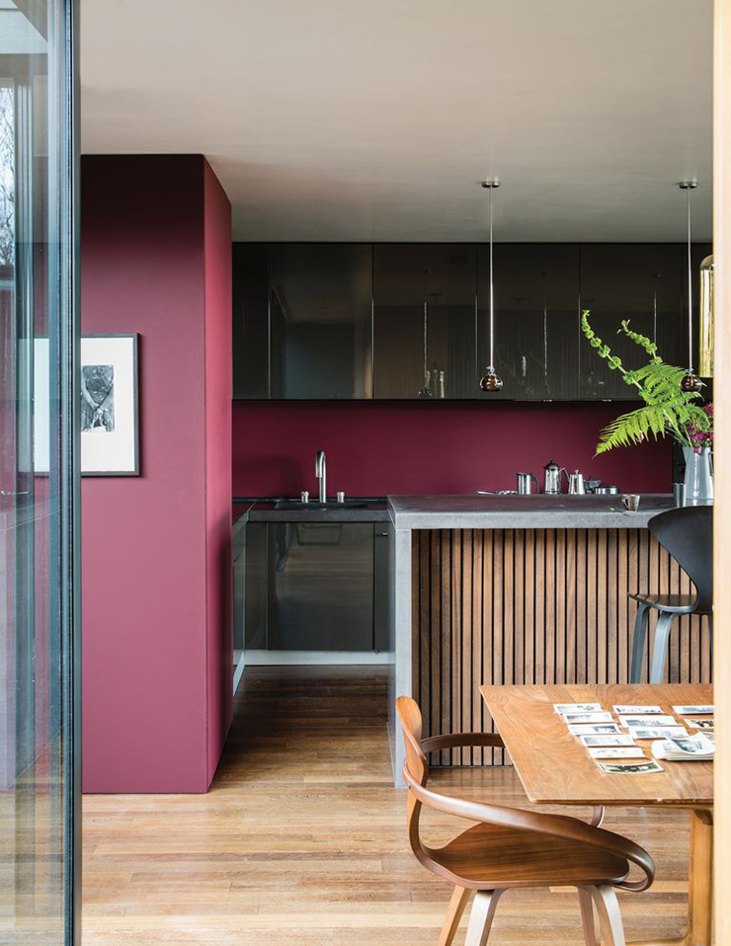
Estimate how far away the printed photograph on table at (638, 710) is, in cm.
238.1
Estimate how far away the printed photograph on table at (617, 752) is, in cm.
205.7
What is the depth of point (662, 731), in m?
2.201
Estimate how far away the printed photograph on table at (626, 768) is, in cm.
196.8
